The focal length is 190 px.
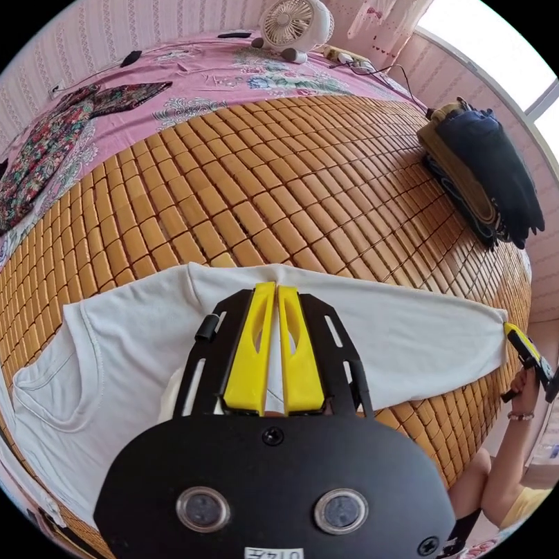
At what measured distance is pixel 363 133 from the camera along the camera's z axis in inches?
10.85

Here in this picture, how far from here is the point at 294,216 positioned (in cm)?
20.3

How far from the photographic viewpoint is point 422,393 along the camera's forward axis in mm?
169

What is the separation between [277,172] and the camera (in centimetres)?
21.6

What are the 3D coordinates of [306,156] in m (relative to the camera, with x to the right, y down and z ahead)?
(0.035, -0.164, 0.230)

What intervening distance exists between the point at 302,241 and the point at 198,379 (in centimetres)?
16.3

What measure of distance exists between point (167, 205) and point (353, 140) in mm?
300

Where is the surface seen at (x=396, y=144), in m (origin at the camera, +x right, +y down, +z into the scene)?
(0.227, -0.265, 0.287)

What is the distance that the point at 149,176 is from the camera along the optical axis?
0.189 m

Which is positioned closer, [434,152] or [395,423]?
[395,423]

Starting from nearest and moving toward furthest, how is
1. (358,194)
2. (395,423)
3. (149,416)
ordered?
(149,416)
(395,423)
(358,194)

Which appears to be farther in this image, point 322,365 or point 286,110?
point 286,110

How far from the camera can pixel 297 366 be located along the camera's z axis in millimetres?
72

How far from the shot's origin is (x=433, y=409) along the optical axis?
0.171 meters

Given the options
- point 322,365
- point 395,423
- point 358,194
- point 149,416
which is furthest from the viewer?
point 358,194

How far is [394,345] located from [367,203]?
17.7cm

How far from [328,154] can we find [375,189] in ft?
0.270

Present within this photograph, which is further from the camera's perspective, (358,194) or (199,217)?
(358,194)

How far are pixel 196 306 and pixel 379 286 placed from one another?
0.181m

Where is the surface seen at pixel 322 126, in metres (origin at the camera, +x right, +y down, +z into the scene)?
(0.069, -0.252, 0.259)

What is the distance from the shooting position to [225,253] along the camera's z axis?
181 millimetres

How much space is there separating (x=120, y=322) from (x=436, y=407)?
1.241 ft

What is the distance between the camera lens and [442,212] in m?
0.261
